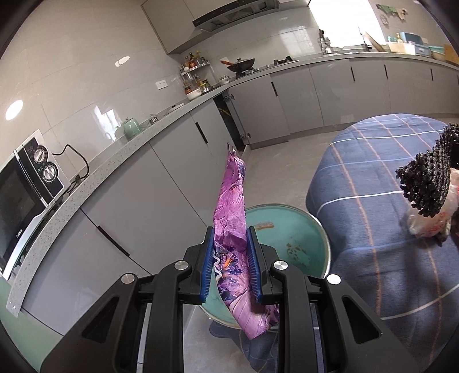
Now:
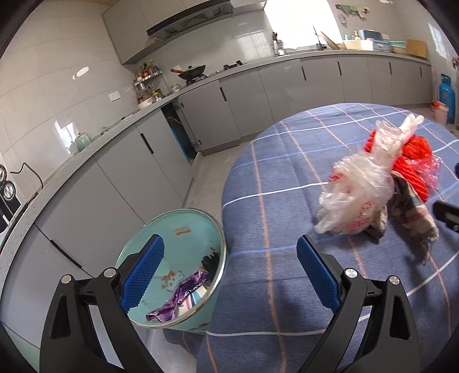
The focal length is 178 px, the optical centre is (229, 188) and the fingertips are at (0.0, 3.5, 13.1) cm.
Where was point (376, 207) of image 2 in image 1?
[447, 216]
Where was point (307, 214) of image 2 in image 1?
[395, 218]
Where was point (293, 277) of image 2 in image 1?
[393, 270]
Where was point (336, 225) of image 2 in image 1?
[422, 228]
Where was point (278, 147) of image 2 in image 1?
[358, 152]
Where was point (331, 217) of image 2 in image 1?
[419, 222]
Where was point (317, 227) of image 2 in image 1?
[411, 229]
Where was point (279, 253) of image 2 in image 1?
[382, 250]
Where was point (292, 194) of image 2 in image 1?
[381, 199]
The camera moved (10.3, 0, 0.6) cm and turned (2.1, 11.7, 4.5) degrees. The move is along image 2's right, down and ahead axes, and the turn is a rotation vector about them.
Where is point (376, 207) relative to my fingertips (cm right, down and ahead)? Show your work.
In image 1: (447, 216)
Lens distortion: too large to triangulate
Estimated depth ≈ 11.9 cm
Right of the camera ≈ 13.3 cm
Down from the camera ≈ 1.7 cm
Offset = (right, down, depth) - fingertips = (13.3, 1.7, 11.9) - (0.0, 3.5, 13.1) = (13.3, -1.8, -1.2) cm
Between the fingers? no
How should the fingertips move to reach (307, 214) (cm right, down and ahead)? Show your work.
In image 1: (395, 218)
Lens distortion: too large to triangulate
Estimated depth ≈ 19.7 cm
Right of the camera ≈ 9.3 cm
Down from the camera ≈ 3.1 cm
Offset = (right, down, depth) - fingertips = (9.3, 3.1, 19.7) - (0.0, 3.5, 13.1) = (9.3, -0.4, 6.6) cm
Between the fingers? no
